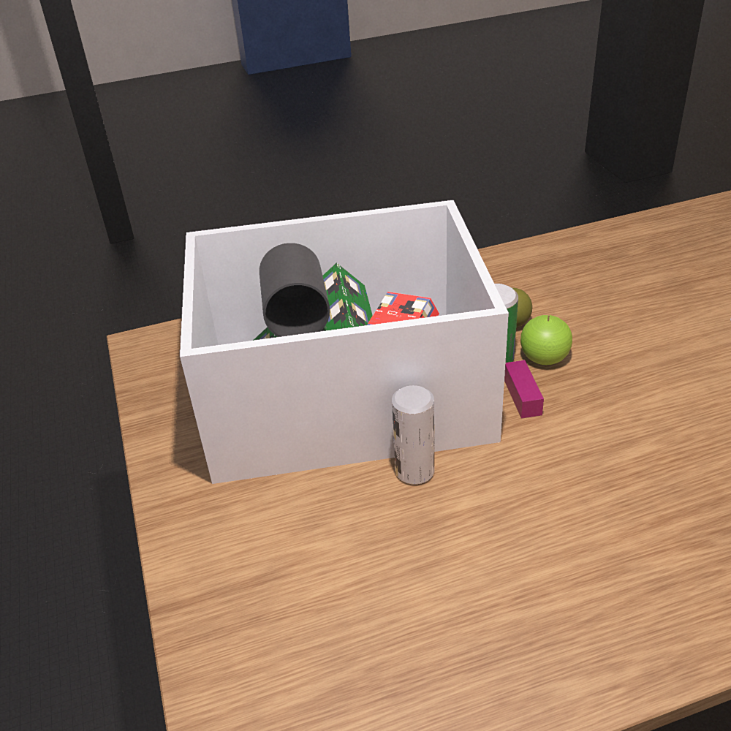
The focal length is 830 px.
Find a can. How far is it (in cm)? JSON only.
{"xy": [414, 434], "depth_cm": 103.6}
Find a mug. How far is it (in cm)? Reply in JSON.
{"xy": [294, 300], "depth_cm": 115.3}
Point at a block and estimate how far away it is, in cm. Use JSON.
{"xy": [523, 389], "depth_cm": 118.5}
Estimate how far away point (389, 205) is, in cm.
298.0
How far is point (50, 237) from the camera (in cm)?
293.6
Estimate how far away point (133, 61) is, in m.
4.126
